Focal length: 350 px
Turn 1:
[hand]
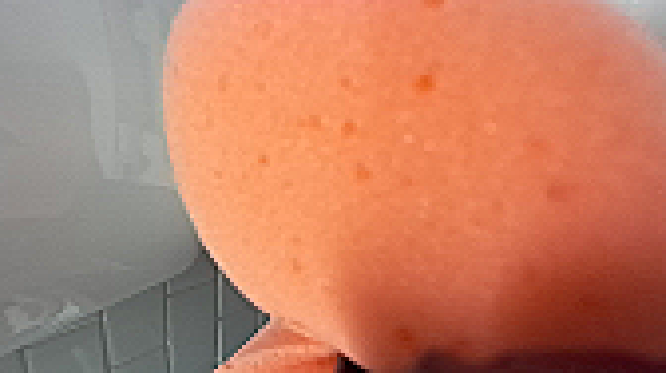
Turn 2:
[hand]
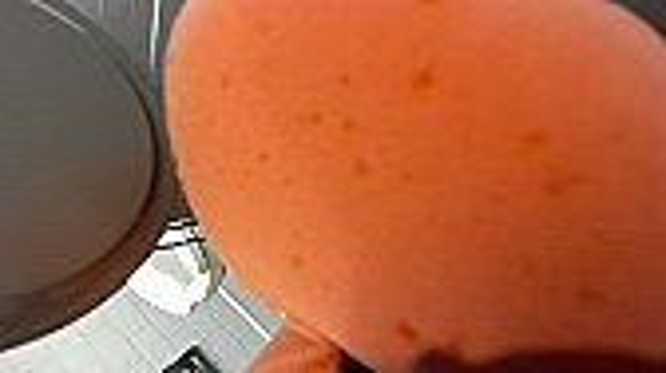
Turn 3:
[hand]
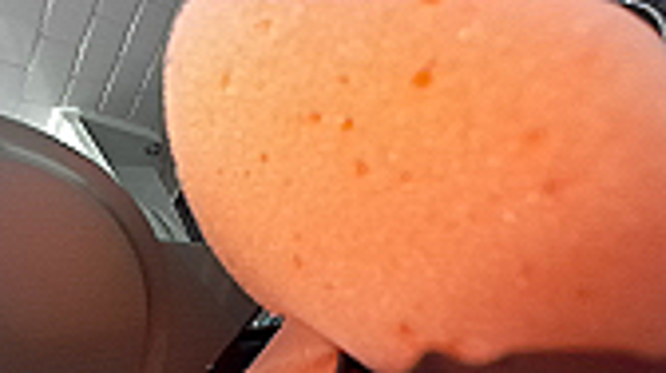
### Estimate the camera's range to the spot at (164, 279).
about 14.7 cm

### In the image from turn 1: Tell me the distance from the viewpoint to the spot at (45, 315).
about 26.4 cm

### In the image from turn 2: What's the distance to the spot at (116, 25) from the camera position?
about 78.7 cm

